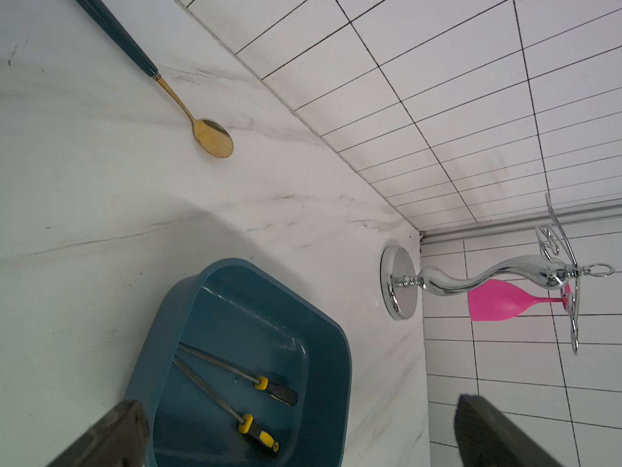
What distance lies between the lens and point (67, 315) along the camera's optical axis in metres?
0.230

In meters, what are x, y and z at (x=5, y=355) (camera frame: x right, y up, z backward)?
(-0.196, -0.073, -0.199)

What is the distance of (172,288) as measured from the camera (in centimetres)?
28.8

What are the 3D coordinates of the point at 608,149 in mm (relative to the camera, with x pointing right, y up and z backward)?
(510, 138, -597)

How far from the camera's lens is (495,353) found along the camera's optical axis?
0.804 m

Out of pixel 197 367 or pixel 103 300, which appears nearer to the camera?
pixel 103 300

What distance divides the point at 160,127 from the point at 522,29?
1.422ft

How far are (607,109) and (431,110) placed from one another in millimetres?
253

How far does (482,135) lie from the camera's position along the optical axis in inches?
22.79

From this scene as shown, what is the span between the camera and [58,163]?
0.238 meters

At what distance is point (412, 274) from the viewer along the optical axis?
780 mm

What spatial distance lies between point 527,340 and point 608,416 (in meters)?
0.168

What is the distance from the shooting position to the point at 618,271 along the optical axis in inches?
28.54

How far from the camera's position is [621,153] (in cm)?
60.6

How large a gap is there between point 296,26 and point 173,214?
0.884 ft

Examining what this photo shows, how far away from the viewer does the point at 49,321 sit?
0.221m

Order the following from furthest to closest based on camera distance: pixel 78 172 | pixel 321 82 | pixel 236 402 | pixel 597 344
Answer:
1. pixel 597 344
2. pixel 321 82
3. pixel 236 402
4. pixel 78 172

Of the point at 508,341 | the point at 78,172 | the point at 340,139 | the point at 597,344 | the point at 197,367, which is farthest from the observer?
the point at 508,341

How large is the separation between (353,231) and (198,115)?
35.8 centimetres

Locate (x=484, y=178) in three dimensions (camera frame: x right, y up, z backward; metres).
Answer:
(0.352, 0.107, -0.693)

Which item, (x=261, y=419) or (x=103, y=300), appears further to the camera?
(x=261, y=419)

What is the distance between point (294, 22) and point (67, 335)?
0.390m

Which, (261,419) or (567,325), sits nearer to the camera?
(261,419)
